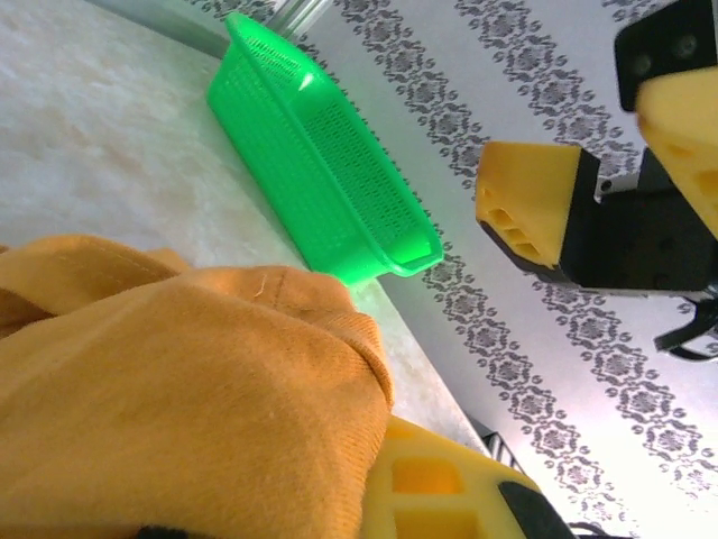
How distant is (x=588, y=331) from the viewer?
2.016ft

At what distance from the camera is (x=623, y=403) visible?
0.609 meters

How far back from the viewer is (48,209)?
11.54 inches

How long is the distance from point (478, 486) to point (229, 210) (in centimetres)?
43.3

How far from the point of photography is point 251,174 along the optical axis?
0.536 meters

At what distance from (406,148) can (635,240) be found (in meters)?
0.527

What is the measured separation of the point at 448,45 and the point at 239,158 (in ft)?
1.152

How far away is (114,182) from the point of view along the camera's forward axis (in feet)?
1.163

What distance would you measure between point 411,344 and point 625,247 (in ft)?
1.461

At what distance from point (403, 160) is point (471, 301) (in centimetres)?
24.3

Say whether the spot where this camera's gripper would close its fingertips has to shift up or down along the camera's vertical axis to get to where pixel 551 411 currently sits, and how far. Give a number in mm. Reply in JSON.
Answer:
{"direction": "down", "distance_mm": 170}

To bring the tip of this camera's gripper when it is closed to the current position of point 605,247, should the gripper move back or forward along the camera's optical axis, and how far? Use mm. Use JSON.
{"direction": "forward", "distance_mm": 107}

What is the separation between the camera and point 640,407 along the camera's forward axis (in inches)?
23.65

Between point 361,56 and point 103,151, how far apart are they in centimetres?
46.4

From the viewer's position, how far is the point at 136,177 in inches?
14.85

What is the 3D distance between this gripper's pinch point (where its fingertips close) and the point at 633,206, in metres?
0.171

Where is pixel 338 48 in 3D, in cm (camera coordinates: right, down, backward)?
(-2.1, -36.1, -70.7)

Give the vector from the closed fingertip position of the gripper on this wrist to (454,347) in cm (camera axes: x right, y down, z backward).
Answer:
(16.2, 8.3, -60.3)

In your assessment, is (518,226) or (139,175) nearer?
(518,226)

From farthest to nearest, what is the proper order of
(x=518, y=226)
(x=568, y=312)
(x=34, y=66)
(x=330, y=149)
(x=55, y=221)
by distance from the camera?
(x=330, y=149)
(x=568, y=312)
(x=34, y=66)
(x=55, y=221)
(x=518, y=226)

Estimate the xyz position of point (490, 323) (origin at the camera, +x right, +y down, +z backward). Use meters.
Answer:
(0.211, 0.077, -0.669)

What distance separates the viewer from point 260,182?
0.527 m

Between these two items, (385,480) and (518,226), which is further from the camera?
(518,226)

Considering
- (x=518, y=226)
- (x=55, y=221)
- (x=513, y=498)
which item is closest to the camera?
(x=513, y=498)

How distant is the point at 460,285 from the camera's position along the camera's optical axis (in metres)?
0.680

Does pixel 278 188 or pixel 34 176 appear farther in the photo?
pixel 278 188

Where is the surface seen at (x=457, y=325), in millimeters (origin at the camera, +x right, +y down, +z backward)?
(165, 81, -691)
